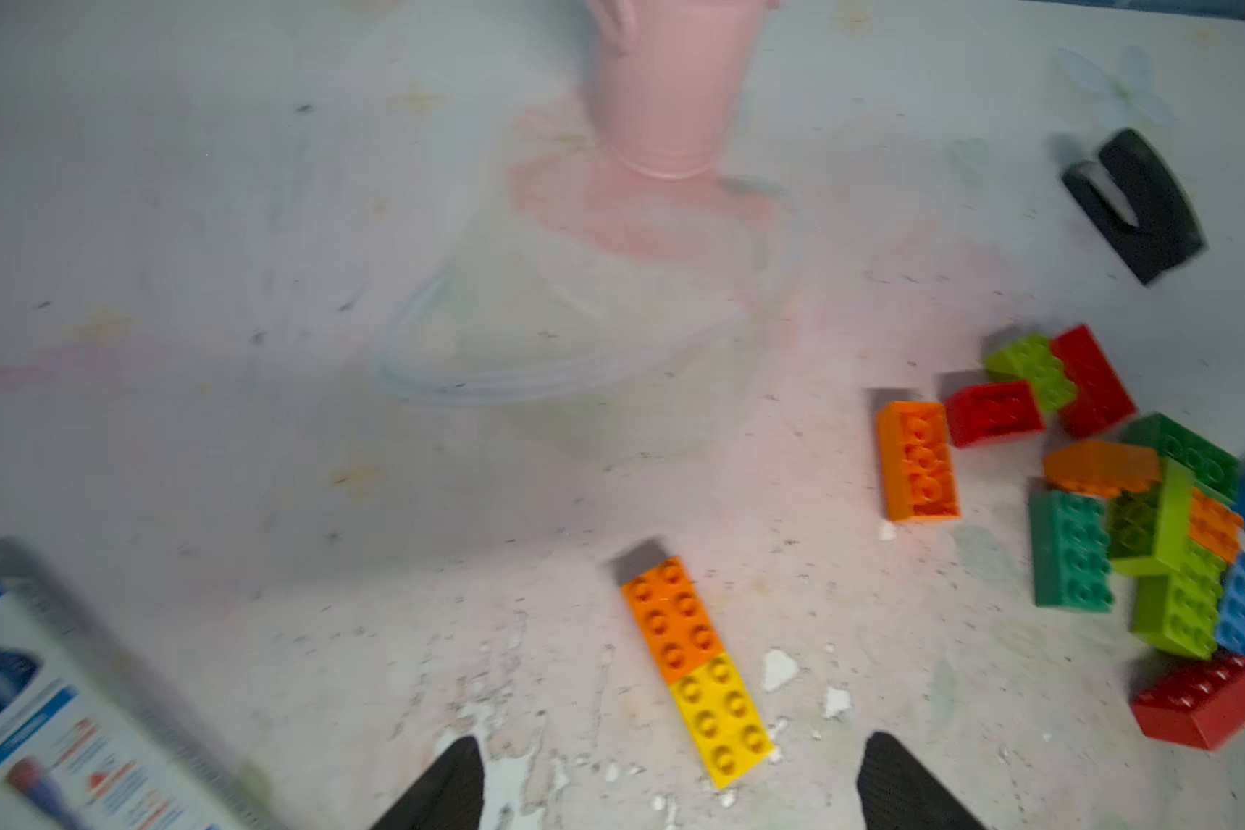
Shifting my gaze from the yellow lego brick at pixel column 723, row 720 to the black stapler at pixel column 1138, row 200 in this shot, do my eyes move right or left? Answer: right
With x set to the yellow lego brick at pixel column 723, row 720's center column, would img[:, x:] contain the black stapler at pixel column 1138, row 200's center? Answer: yes
